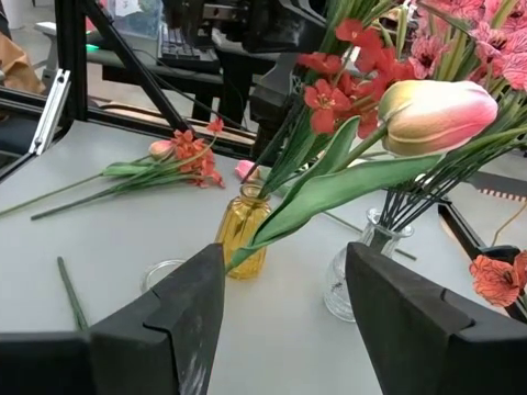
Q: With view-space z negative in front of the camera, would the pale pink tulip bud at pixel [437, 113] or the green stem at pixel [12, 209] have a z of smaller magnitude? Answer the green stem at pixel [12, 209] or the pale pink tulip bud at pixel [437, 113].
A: the pale pink tulip bud
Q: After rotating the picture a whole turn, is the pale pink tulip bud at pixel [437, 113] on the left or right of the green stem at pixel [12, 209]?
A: right
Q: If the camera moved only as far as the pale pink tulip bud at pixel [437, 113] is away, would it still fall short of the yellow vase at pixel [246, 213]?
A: yes
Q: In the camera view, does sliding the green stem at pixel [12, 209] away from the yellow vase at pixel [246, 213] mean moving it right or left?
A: left
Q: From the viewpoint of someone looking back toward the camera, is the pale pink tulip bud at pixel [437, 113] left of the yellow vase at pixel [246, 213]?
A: yes
